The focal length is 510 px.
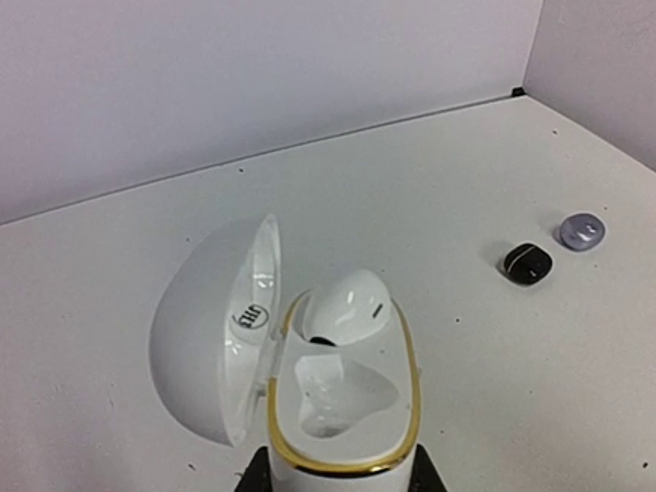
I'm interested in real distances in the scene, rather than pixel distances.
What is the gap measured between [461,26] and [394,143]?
0.806 ft

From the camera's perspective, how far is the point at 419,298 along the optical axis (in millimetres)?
490

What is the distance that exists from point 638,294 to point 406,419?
558 mm

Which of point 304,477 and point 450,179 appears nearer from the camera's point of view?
point 304,477

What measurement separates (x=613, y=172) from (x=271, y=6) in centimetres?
57.7

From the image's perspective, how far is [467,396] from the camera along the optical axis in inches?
15.89

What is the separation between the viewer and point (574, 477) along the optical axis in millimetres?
343

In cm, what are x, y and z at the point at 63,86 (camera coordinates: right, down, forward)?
(-29.1, -16.9, 48.9)

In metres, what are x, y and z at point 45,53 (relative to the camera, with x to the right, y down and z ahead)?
(-0.299, -0.196, 0.454)

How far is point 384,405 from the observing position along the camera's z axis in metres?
0.073

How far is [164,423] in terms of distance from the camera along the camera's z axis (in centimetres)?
36.3

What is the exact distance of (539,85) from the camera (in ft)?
3.073

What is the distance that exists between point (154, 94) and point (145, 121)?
3.6cm

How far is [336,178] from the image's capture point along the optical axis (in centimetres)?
64.4

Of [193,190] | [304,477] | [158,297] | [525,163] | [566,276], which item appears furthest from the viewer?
[525,163]

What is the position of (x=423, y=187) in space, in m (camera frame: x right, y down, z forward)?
(0.122, -0.075, 0.644)

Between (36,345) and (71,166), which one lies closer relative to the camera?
(36,345)

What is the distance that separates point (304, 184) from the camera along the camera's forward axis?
627mm

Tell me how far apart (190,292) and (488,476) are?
34.4 cm

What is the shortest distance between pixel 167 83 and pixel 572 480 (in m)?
0.576

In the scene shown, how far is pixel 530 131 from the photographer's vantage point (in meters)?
0.805

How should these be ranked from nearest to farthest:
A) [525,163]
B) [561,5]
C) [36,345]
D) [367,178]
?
[36,345], [367,178], [525,163], [561,5]

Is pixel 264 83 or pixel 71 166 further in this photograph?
pixel 264 83
